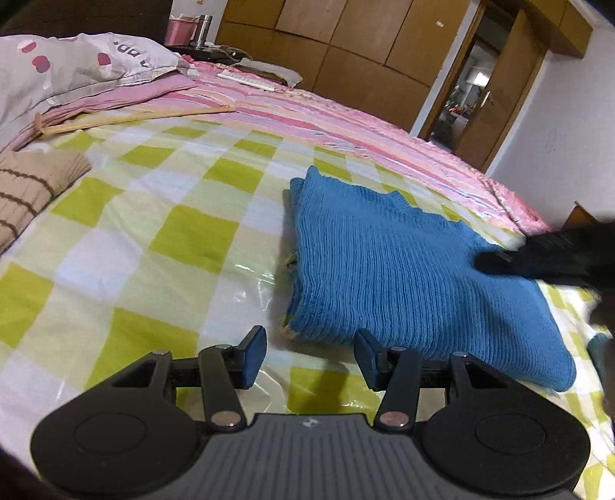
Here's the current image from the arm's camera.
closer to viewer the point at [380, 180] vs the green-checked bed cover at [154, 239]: the green-checked bed cover at [154, 239]
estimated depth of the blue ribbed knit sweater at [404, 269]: 21 cm
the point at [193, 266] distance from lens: 18 cm
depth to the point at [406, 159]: 65 cm
